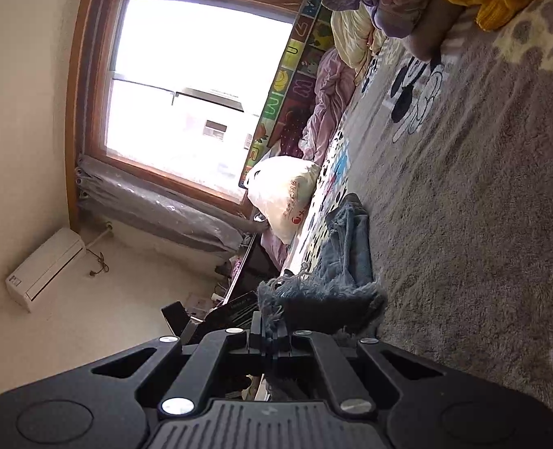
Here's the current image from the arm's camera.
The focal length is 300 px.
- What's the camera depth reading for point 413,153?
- 1.0 feet
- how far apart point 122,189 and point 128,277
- 2.4 feet
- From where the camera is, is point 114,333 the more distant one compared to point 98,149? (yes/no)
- no
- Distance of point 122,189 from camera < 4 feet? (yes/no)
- no
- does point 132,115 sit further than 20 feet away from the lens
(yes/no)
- no
